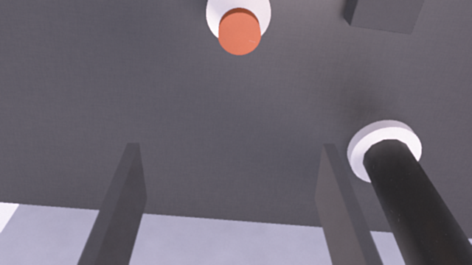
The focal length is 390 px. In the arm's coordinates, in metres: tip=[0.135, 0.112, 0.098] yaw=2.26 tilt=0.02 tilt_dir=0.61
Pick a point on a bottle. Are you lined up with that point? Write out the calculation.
Bottle: pixel (238, 23)
Where the gripper would land: (232, 20)
Gap right in the image ≈ 0.004 m
Gap up in the image ≈ -0.002 m
Image right, in the arm's axes = (cos(yaw), sin(yaw)) = (cos(2.26), sin(2.26)) = (-0.636, 0.772)
Image up, in the arm's axes = (-sin(yaw), cos(yaw)) = (-0.772, -0.636)
Move = gap right × image right + gap up × image up = 0.004 × (-0.636, 0.772) + (-0.002) × (-0.772, -0.636) = (-0.001, 0.004) m
Target = tip + move = (0.135, 0.112) + (-0.001, 0.004) = (0.134, 0.116) m
Distance to move = √((-0.001)² + 0.004²) = 0.004 m
Lined up (within 0.02 m)? 0.004 < 0.02, so yes
